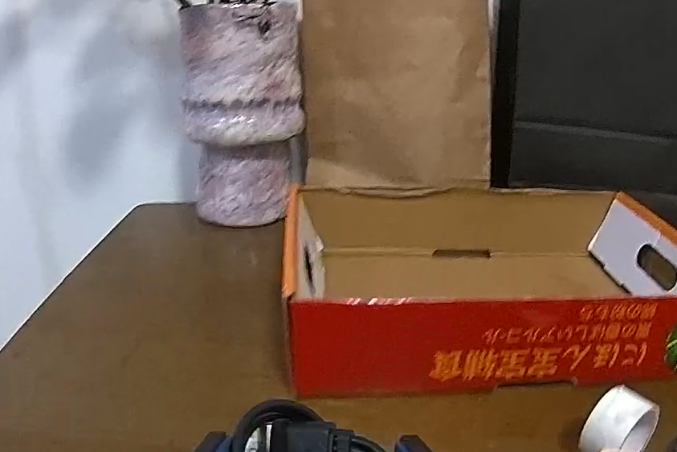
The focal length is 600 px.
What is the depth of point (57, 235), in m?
0.781
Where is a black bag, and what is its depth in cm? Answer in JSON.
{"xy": [611, 47], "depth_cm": 51.5}
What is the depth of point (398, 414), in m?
0.353
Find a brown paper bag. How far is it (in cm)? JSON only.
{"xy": [393, 58], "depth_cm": 58.9}
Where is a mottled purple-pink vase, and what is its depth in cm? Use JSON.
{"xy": [241, 102], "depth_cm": 55.8}
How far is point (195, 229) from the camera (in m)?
0.630
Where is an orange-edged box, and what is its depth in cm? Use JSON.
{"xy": [593, 323], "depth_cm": 34.5}
